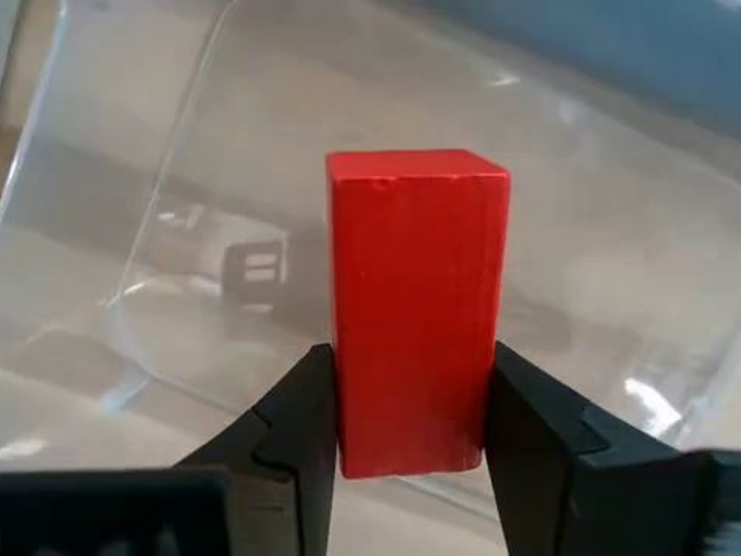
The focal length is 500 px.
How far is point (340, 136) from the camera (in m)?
0.144
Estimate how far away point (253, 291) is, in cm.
15.1
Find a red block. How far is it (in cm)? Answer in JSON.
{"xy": [417, 200], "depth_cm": 8.1}
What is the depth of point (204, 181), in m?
0.147
